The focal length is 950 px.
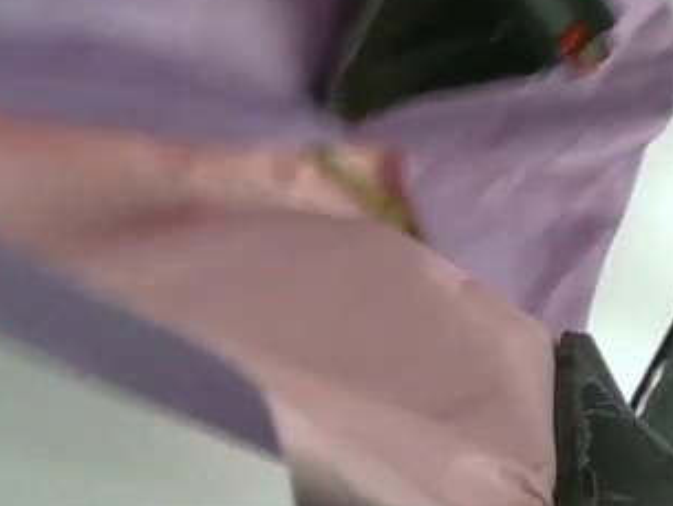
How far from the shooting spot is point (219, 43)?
310 mm

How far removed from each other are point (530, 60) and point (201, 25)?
101mm

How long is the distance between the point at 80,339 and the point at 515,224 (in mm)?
154

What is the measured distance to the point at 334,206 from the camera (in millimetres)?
331

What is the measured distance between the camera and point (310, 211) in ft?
1.069

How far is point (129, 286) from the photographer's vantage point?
298 mm

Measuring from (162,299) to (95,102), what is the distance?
6.0 cm

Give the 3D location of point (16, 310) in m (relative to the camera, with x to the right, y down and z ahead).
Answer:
(-0.089, 0.016, 0.303)

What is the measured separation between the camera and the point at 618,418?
0.102 metres

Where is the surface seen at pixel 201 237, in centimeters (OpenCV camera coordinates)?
(-3.9, -0.5, 30.6)

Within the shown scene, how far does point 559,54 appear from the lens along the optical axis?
0.266 metres

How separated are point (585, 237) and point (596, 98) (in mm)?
56

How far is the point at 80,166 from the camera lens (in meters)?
0.301

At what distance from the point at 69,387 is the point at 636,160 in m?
0.223

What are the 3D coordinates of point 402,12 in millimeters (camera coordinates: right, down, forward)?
(20, -70, 277)

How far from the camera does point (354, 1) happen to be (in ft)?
1.033

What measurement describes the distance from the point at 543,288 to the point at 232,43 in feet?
0.481

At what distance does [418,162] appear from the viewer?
1.116ft
